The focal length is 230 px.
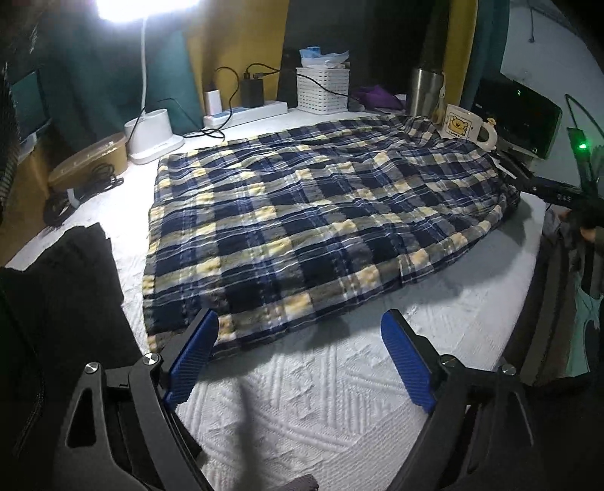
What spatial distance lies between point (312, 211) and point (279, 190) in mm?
46

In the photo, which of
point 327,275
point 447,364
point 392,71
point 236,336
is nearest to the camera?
point 447,364

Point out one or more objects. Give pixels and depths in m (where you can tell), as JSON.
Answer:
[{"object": "power strip", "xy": [245, 113], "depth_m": 0.424}, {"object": "white basket", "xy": [319, 92], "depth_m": 0.431}, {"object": "table", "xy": [310, 408], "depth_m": 0.107}, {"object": "dark garment", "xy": [64, 295]}]

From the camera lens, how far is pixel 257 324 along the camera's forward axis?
0.132m

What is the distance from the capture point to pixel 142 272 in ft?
0.540

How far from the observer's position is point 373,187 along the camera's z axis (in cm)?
21.9

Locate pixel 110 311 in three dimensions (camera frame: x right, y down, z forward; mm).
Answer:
(-146, 47, 129)

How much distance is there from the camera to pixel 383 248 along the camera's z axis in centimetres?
15.5

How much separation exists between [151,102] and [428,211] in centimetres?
49.2

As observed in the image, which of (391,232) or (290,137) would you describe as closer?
(391,232)

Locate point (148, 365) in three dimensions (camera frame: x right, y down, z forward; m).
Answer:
(-0.054, 0.041, 0.062)

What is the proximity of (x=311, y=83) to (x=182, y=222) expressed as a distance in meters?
0.450

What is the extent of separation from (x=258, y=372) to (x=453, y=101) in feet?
3.186

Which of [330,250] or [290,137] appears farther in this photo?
[290,137]

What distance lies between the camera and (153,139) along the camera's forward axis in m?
0.335

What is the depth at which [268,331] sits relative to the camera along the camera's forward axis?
5.19 inches

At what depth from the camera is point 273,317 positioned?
0.134 meters

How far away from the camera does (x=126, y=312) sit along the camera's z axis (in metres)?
0.138
